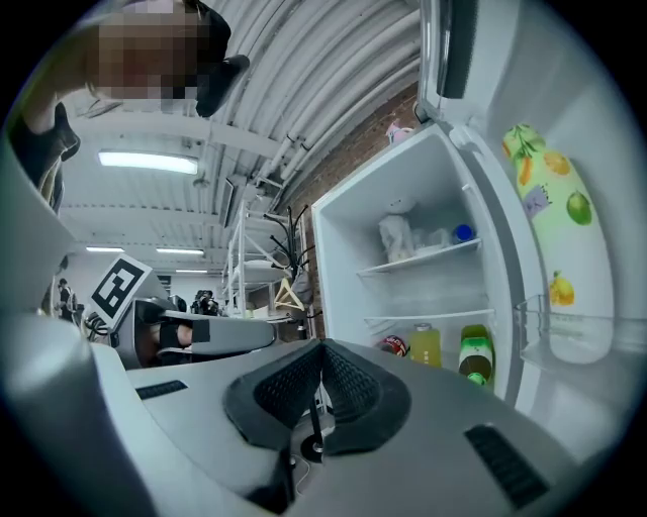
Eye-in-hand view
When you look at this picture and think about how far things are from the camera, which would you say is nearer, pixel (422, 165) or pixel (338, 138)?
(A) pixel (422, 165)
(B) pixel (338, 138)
A
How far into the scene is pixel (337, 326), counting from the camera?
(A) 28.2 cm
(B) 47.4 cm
B
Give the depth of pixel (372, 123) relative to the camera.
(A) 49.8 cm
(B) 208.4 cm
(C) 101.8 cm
C
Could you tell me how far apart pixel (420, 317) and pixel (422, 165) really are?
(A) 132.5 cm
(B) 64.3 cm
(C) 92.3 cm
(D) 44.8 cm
D
